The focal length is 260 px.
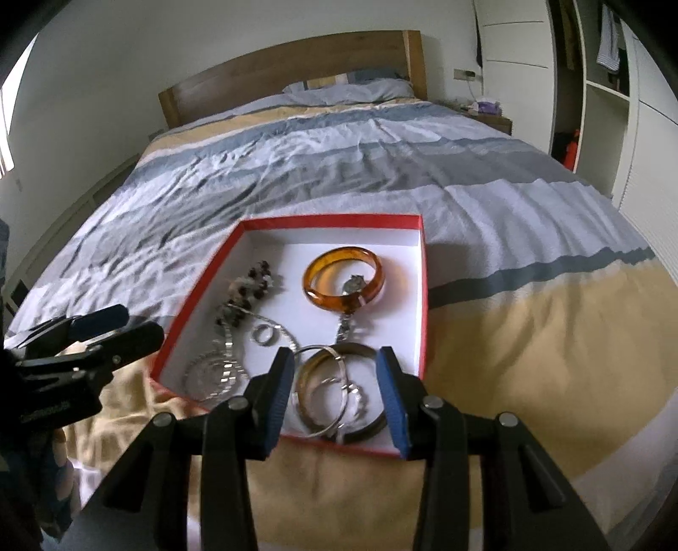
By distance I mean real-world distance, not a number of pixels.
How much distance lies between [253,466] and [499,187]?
0.440 m

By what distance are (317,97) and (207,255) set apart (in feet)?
4.381

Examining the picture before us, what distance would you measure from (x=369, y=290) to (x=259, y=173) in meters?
0.427

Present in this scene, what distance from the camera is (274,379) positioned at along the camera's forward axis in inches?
3.62

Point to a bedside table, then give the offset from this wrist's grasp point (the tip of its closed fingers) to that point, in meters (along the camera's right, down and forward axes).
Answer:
(492, 117), offset (0.993, -1.103, 1.036)

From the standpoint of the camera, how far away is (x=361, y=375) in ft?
0.596

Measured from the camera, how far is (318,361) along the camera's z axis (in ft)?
0.632

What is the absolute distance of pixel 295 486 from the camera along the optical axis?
0.127 meters

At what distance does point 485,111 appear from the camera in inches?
47.59

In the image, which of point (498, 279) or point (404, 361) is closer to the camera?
point (404, 361)

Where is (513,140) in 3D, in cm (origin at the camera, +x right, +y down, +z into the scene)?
(45.6, -37.1, 47.2)

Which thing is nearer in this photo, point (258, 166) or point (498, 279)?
point (498, 279)

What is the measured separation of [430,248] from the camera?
0.829 ft

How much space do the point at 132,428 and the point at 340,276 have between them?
250 millimetres

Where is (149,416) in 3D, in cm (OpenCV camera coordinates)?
(-17.0, 12.0, 17.1)

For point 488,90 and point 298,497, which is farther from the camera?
point 488,90

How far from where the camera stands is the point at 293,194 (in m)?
0.388

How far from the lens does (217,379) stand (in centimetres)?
19.7
